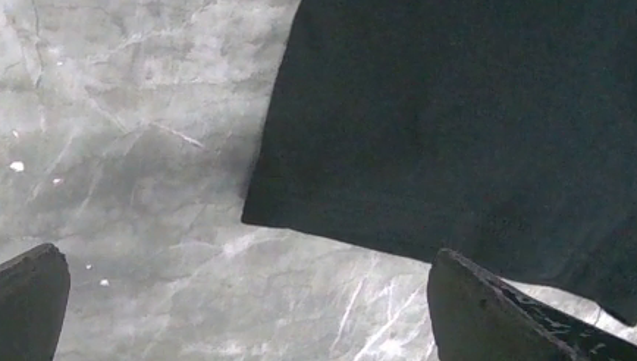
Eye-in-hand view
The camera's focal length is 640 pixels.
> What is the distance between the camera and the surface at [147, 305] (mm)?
197 mm
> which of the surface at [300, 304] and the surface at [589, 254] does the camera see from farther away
The surface at [589, 254]
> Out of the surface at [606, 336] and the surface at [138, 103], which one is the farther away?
The surface at [138, 103]
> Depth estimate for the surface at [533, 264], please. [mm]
253 mm
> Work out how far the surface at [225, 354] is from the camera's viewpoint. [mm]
216 mm
